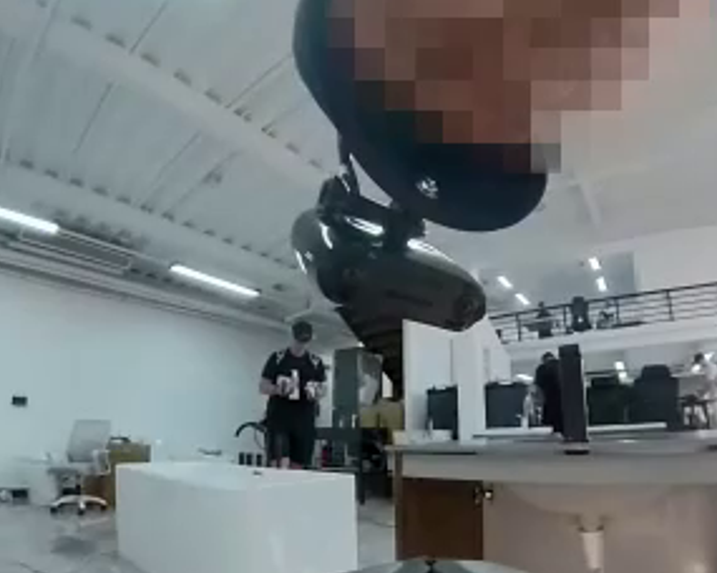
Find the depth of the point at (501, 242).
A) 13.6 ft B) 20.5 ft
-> A) 13.6 ft
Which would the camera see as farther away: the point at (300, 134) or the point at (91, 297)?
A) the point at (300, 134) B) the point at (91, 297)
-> B) the point at (91, 297)
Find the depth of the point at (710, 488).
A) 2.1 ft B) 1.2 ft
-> A) 2.1 ft
